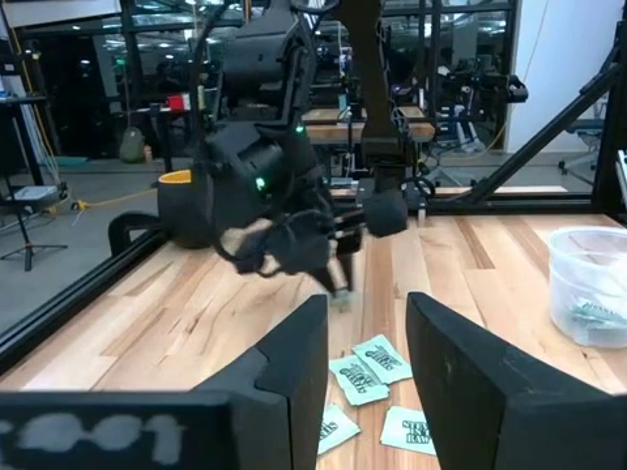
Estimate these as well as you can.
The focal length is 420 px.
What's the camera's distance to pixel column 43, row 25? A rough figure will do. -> 413 cm
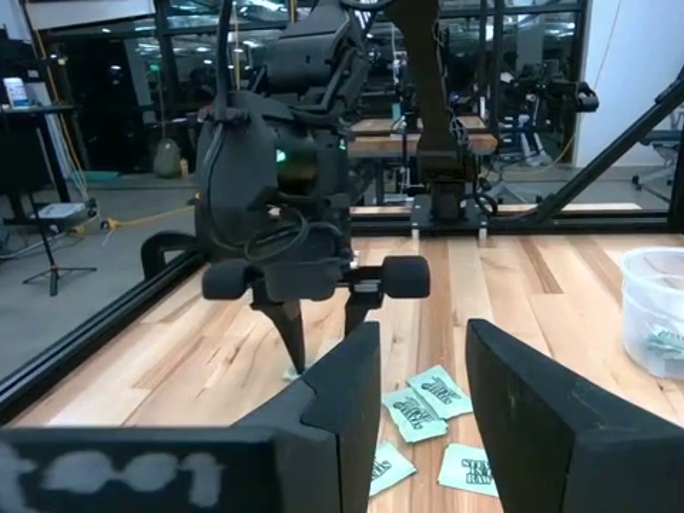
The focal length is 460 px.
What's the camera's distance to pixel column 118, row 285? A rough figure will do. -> 281 cm
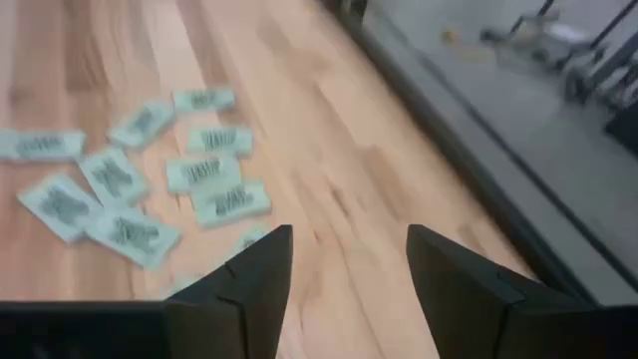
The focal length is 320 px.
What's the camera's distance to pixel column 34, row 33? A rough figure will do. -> 35 cm
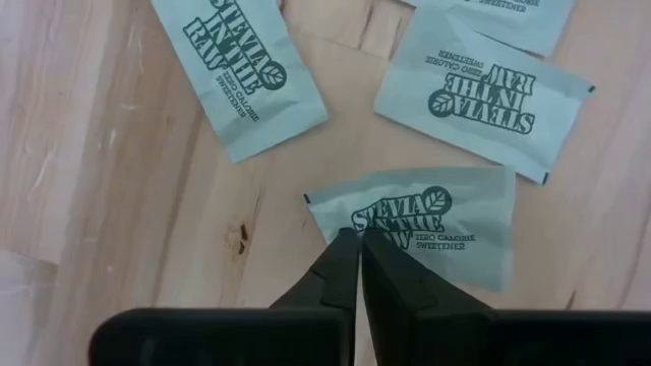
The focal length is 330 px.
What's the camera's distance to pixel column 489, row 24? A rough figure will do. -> 9 cm
